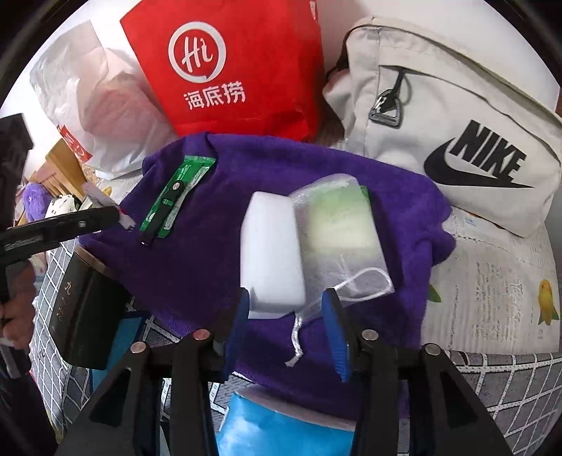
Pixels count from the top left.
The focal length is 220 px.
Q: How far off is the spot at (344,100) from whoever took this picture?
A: 7.9 in.
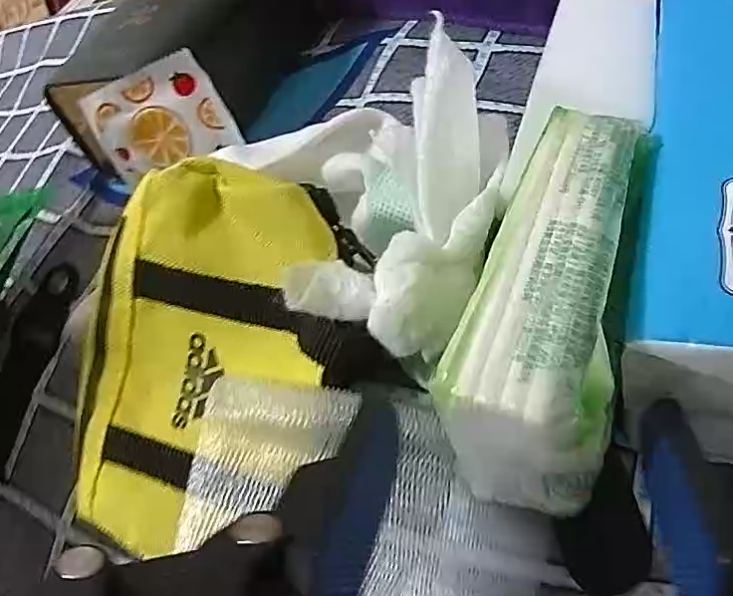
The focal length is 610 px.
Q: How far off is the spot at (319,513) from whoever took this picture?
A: 3.4 in.
